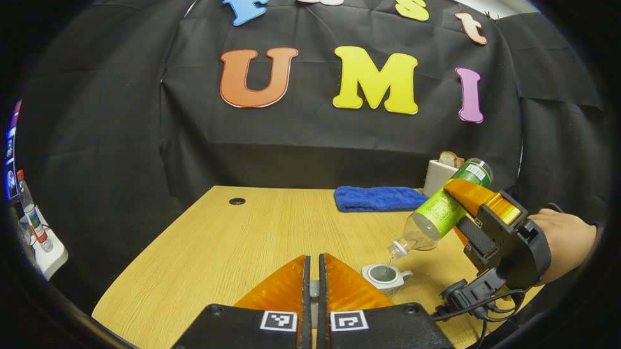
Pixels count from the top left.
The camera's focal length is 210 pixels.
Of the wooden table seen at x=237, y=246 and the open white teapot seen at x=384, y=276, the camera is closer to the open white teapot.
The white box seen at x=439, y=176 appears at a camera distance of 612 mm.
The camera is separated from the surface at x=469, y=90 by 626 mm.
